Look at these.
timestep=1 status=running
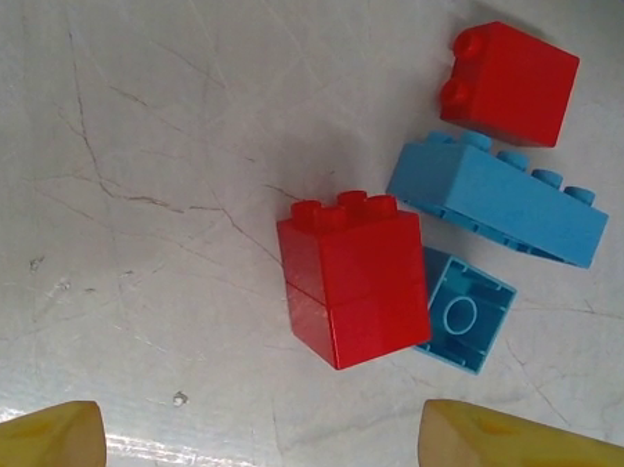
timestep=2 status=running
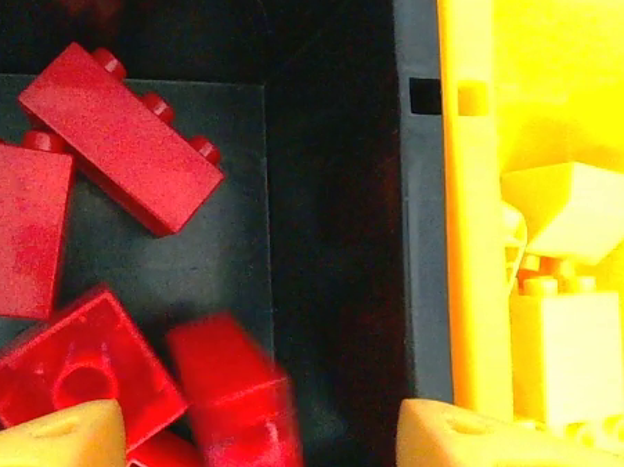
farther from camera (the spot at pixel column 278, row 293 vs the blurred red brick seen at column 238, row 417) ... The spot at pixel column 278, row 293
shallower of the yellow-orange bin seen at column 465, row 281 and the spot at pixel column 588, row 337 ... The yellow-orange bin seen at column 465, row 281
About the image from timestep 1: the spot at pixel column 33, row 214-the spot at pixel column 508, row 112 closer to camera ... The spot at pixel column 33, row 214
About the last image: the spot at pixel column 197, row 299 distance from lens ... 16.1 cm
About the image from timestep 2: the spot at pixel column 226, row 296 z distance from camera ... 16.5 cm
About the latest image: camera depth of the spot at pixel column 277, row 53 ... 14.5 cm
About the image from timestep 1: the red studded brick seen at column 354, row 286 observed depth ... 15.0 cm
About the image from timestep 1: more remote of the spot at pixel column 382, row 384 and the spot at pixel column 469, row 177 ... The spot at pixel column 382, row 384
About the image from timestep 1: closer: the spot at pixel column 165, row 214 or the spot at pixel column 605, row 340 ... The spot at pixel column 165, row 214
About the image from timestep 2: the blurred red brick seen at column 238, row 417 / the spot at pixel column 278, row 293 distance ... 5.5 cm
